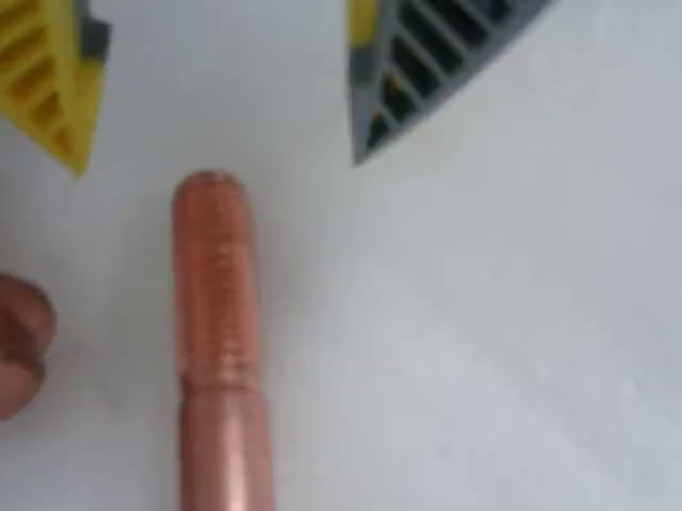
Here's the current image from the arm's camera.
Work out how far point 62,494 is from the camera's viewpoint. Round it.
16 cm.

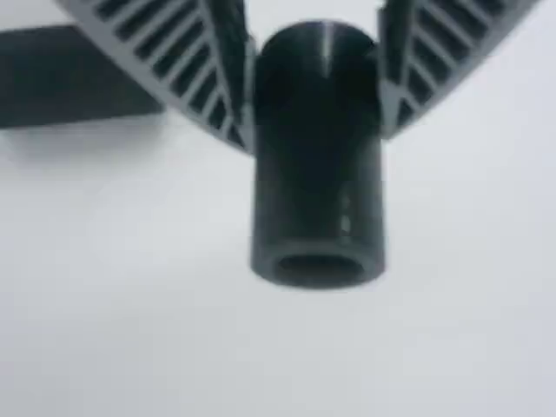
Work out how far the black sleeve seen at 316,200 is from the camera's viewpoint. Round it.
10 cm.

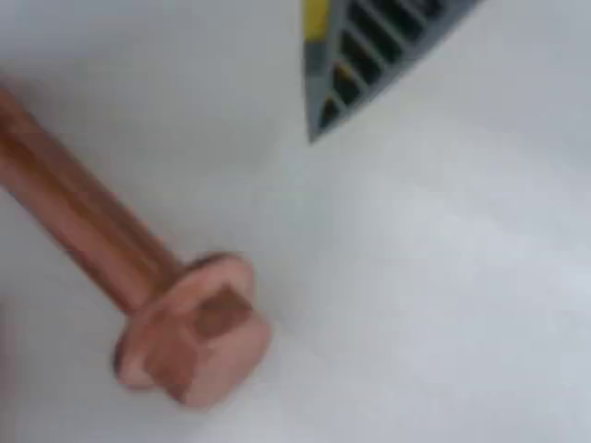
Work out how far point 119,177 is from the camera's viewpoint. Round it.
12 cm.

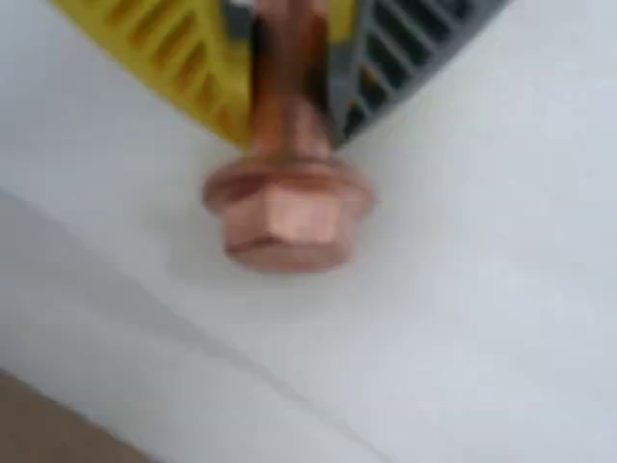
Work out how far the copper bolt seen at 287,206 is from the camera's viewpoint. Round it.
8 cm.

